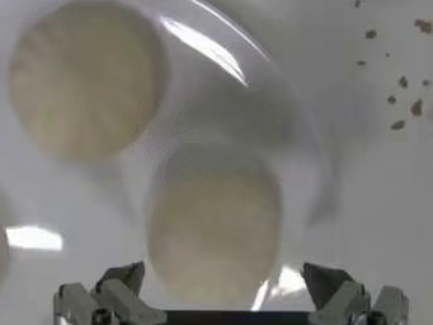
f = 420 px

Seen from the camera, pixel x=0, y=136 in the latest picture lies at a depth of 239 mm.
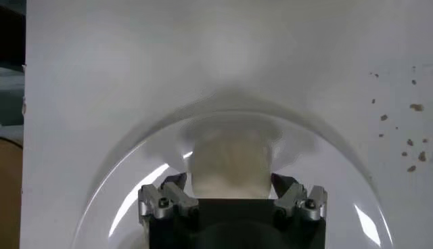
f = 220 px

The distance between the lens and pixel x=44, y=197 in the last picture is 241 mm.
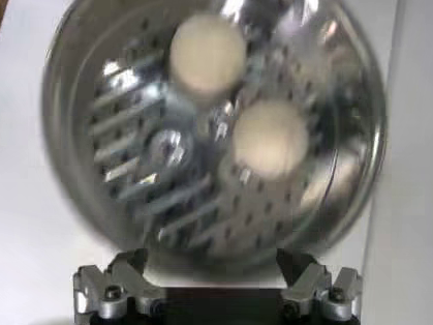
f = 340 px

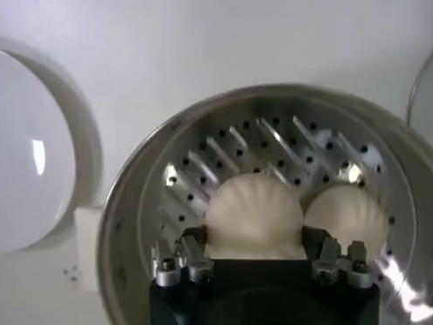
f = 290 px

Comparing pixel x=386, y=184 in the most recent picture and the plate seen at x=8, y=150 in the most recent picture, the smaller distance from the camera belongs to pixel x=386, y=184 in the most recent picture.
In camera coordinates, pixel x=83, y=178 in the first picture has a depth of 249 mm.
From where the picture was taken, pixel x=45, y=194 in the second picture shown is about 242 mm away.
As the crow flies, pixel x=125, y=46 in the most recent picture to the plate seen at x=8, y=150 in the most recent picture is 247 mm.
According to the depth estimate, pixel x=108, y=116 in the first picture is 248 mm from the camera.
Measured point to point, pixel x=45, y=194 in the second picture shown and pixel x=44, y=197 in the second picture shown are 2 mm apart.
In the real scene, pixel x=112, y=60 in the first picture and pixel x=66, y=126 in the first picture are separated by 48 mm, point to point.
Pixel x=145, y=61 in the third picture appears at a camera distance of 351 mm.
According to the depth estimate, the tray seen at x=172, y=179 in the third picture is 342 mm from the camera.
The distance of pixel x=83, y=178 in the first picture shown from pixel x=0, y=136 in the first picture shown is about 53 mm.
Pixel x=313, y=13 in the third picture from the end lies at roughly 260 mm from the camera.
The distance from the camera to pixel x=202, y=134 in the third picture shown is 353 mm.
